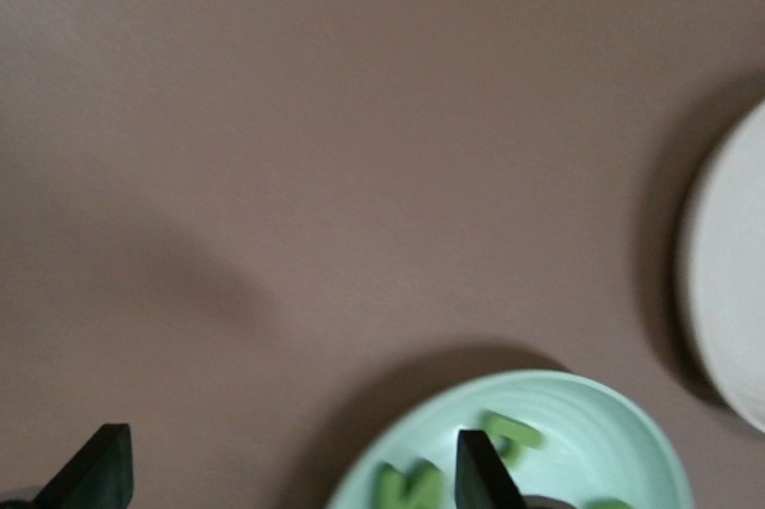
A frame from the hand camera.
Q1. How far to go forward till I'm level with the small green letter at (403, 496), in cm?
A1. ~8.7 cm

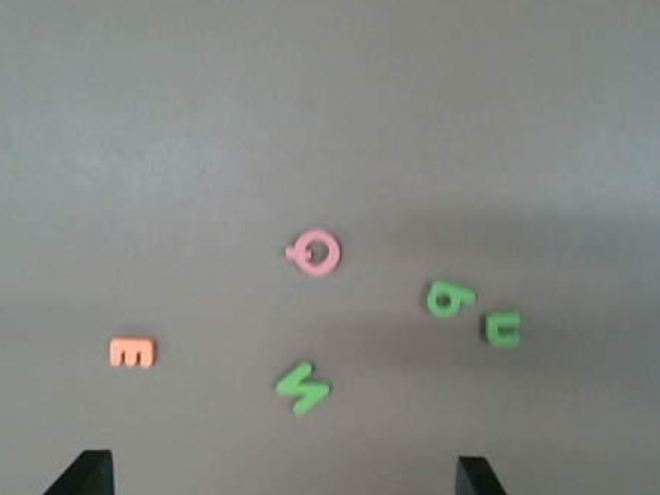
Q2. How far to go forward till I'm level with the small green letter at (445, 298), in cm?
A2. ~27.3 cm

